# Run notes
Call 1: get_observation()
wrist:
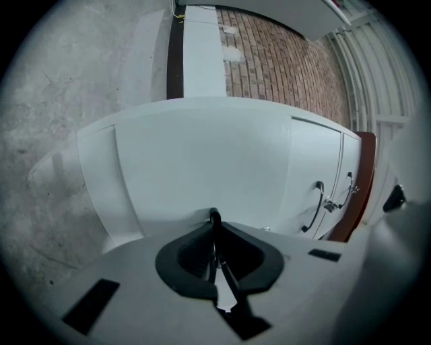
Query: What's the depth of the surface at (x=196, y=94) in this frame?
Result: 49.3 centimeters
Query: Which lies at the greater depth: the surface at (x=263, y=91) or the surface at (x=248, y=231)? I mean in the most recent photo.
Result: the surface at (x=263, y=91)
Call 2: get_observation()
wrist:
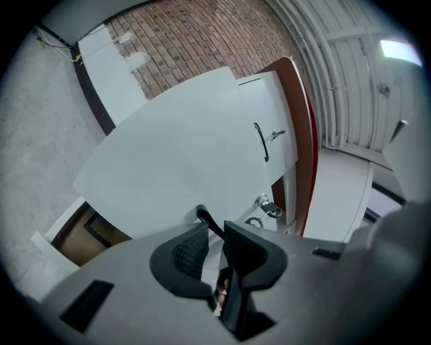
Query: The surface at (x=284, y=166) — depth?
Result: 31.7 centimeters
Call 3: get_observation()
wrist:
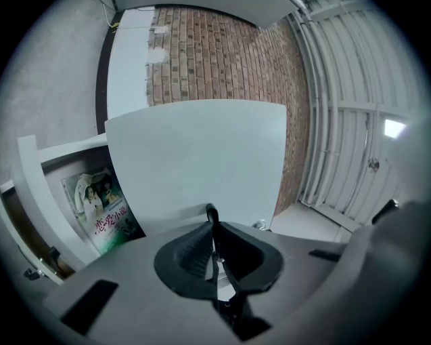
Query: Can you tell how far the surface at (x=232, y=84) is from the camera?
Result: 68.1 centimeters
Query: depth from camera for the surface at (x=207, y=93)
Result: 64.7 centimeters
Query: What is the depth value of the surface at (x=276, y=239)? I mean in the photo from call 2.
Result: 6.0 centimeters
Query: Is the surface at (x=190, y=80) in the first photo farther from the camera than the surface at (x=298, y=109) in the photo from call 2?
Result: yes
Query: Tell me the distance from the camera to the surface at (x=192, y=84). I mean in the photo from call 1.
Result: 47.1 centimeters
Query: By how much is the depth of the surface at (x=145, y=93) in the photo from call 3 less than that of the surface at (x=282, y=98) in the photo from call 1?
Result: 9.6 centimeters
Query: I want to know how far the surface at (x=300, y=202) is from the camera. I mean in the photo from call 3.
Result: 182.9 centimeters
